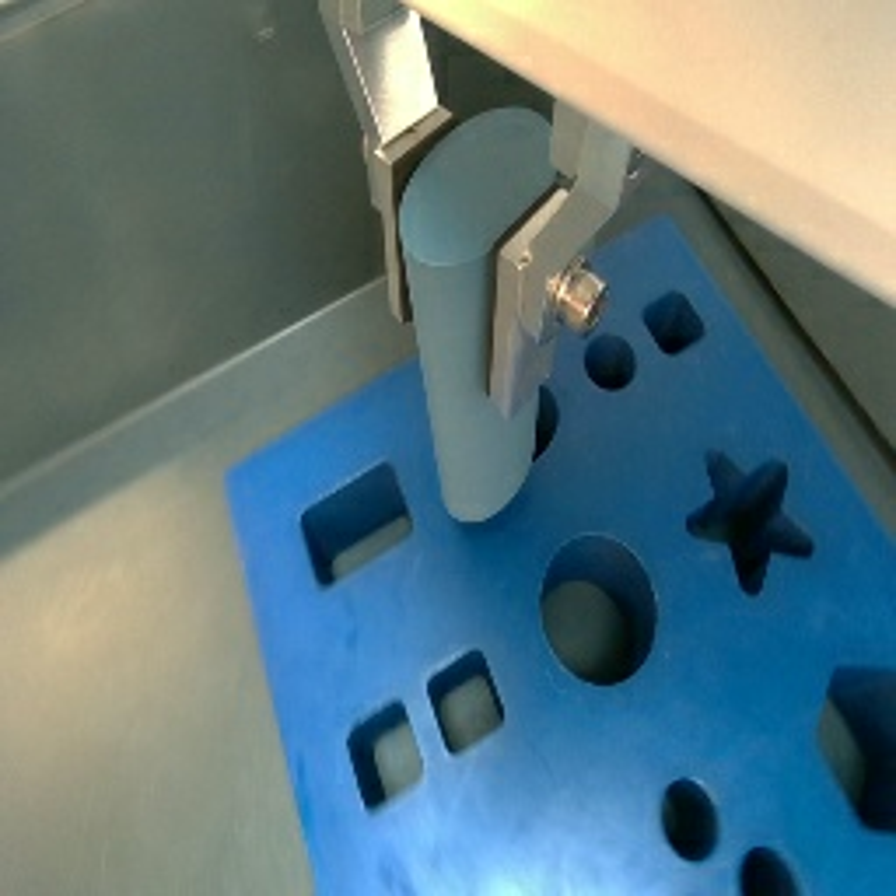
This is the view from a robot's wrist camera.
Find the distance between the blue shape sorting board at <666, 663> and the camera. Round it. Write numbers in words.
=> Twenty centimetres
